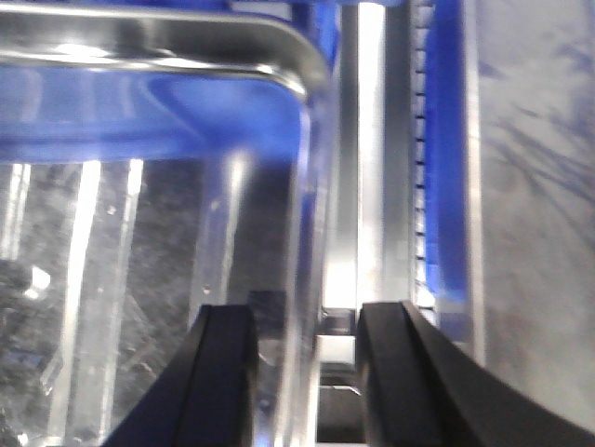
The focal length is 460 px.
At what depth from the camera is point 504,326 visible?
18.6 cm

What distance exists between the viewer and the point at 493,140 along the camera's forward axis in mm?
179

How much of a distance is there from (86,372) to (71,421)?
0.02 meters

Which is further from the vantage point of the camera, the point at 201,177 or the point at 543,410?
the point at 201,177

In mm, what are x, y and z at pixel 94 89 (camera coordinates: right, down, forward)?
(-83, -48, 189)

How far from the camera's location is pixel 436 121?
0.648 ft

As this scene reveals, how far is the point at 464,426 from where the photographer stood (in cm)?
6.7

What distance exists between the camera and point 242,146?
204 mm

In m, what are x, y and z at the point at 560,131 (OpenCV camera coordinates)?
(0.100, -0.029, 0.176)

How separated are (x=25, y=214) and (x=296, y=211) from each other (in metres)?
0.12

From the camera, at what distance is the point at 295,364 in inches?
6.86

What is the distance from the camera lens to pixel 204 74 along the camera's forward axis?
0.18 meters

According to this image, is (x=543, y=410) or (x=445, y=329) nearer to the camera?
(x=543, y=410)

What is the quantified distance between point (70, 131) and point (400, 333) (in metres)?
0.17

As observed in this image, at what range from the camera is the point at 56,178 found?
20.5 cm

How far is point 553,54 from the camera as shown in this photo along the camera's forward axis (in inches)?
6.98

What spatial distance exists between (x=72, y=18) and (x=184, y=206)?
84 mm

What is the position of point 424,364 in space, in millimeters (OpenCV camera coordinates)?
(24, 30, 89)

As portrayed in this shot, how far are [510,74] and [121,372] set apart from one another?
19.9cm

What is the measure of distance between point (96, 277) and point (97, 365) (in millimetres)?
37
